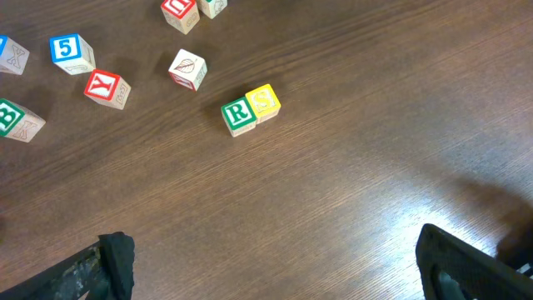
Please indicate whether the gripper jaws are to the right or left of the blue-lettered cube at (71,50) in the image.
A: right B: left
A
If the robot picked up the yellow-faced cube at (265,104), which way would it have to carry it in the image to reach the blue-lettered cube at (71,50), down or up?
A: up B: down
A
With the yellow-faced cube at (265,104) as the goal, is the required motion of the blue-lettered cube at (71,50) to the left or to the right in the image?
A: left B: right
B
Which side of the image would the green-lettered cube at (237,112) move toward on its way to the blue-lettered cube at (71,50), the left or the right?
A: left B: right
A
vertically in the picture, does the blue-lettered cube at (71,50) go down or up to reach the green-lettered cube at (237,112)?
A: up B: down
B
